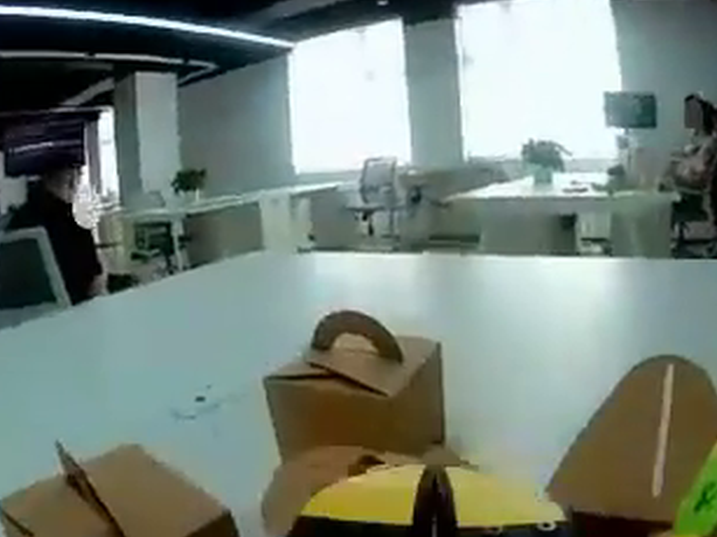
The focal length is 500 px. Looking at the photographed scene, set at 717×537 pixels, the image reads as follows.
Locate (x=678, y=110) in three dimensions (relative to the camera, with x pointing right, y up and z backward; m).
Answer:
(2.764, 1.374, -3.489)

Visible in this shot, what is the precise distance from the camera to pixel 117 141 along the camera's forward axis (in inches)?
203.95

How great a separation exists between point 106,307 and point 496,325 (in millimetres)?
734

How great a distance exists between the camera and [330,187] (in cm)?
467.5

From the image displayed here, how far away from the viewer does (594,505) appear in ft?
0.530

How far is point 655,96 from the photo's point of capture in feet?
11.712

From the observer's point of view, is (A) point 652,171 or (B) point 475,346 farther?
(A) point 652,171

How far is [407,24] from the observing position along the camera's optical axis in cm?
448.0

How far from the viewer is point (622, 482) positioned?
0.538 feet

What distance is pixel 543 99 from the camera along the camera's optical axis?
407.6cm

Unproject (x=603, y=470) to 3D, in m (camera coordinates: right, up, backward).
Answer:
(0.098, -0.085, -0.174)

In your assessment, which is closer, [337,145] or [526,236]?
[526,236]

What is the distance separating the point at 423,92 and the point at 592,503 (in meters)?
4.797

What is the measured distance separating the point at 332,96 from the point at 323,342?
198.46 inches

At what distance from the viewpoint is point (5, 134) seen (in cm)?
248.4

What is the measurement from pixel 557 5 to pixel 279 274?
416.2 cm

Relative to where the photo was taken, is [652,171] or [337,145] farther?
[337,145]

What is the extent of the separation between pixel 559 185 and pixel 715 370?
2473 mm

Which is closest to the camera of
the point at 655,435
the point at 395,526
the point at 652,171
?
the point at 395,526

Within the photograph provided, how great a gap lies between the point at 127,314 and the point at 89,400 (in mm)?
371

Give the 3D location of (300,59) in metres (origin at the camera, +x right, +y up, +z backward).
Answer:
(-0.697, 2.302, -5.124)

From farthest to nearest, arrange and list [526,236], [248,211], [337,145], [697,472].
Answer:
1. [337,145]
2. [248,211]
3. [526,236]
4. [697,472]

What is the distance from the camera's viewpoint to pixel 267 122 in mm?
5377
